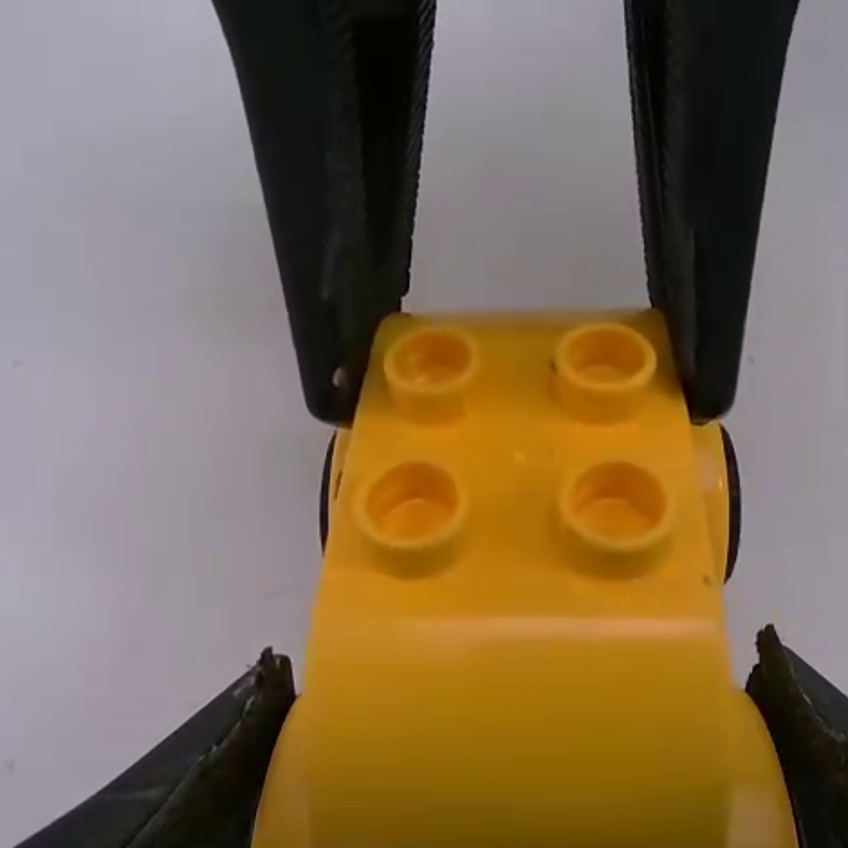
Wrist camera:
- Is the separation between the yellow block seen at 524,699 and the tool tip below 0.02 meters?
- No
